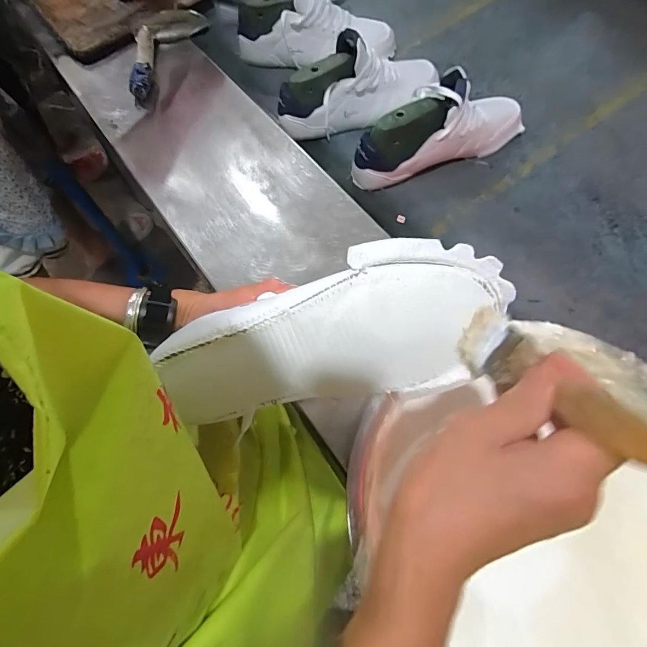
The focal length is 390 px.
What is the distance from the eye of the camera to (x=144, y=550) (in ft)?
0.626

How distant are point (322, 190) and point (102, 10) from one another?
61.3cm

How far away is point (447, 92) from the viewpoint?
520mm

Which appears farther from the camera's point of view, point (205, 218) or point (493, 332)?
point (205, 218)

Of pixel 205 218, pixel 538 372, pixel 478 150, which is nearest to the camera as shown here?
pixel 538 372

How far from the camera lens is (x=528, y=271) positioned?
0.601m

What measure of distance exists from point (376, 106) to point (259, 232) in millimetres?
298

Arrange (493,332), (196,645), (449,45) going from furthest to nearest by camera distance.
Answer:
(449,45), (196,645), (493,332)

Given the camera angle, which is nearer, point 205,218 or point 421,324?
point 421,324

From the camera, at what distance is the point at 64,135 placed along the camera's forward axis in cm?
140.6

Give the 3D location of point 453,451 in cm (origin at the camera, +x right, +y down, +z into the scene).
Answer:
(6.1, 6.1, 20.4)

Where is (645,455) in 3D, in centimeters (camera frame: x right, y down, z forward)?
(12.4, 5.1, 17.4)

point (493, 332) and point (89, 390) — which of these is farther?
point (493, 332)

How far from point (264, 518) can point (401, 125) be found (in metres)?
0.523

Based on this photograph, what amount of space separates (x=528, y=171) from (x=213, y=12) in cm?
66.9

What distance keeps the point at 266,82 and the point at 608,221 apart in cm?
63.1

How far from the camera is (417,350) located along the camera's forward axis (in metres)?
0.293

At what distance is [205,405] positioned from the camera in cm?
31.1

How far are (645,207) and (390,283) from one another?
55.5 cm

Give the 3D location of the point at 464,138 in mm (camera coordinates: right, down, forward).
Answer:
(205, -276, 593)

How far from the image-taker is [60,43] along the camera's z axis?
66.3 centimetres

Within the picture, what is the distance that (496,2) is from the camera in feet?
2.567

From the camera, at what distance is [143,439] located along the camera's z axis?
7.94 inches
